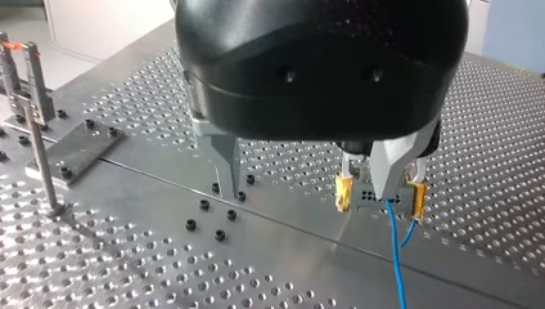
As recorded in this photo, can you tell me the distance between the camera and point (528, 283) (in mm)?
410

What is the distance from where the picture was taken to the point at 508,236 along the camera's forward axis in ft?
1.52

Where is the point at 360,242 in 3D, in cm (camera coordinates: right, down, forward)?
(8.9, 8.3, 41.0)

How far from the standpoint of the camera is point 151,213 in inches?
15.23

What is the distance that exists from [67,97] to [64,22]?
61.45 inches

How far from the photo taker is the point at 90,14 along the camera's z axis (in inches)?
68.10

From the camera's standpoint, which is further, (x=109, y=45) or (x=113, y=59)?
(x=109, y=45)

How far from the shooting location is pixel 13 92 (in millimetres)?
287

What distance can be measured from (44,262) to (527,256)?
0.49m

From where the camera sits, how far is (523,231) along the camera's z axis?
475mm

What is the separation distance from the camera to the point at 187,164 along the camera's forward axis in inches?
17.79

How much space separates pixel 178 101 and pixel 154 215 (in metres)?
0.21

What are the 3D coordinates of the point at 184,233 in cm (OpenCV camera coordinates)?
(-8.8, 6.7, 37.5)

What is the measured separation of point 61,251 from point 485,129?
0.64 m

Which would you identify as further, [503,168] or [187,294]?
[503,168]

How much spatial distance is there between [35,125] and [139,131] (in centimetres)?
17.5

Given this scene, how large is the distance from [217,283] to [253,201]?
109mm

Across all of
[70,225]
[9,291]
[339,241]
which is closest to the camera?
[9,291]

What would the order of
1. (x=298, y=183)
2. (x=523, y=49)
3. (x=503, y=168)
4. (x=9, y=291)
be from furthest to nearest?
1. (x=523, y=49)
2. (x=503, y=168)
3. (x=298, y=183)
4. (x=9, y=291)

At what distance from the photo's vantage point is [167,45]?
670 mm

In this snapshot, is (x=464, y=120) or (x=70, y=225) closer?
(x=70, y=225)

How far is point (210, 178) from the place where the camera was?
17.32 inches

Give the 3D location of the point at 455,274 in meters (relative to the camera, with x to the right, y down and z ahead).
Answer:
(0.183, 0.113, 0.400)
